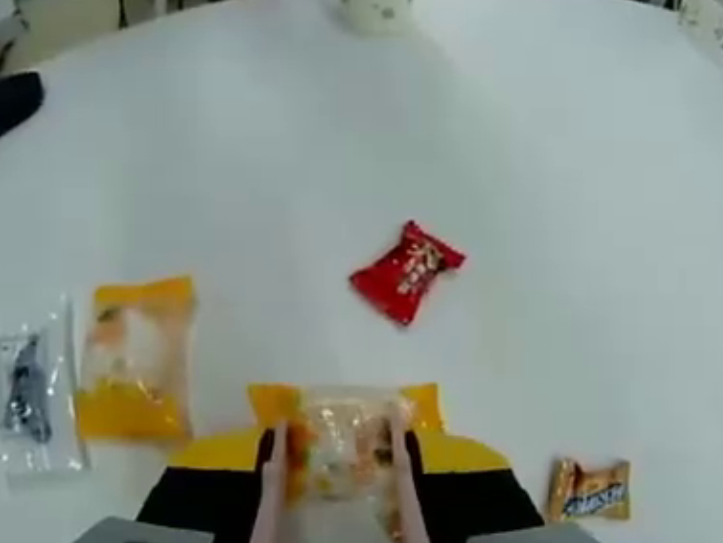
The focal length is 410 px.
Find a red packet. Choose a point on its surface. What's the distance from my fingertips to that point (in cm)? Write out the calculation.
Where the fingertips would meet: pixel (373, 408), depth: about 12.8 cm
Red packet: pixel (396, 284), depth: about 16.5 cm
Forward = object depth - fingertip depth = 16.5 - 12.8 = 3.7 cm
Right of the fingertips: about 1.2 cm
Down from the fingertips: about -3.8 cm
Straight-line distance = sqrt(forward^2 + right^2 + down^2) = sqrt(3.7^2 + 1.2^2 + (-3.8)^2) = 5.4 cm
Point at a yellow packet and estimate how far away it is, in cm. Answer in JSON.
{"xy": [135, 354], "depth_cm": 13.4}
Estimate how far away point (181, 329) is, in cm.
15.7
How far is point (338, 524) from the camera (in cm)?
12.1
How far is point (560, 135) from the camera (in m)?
0.234
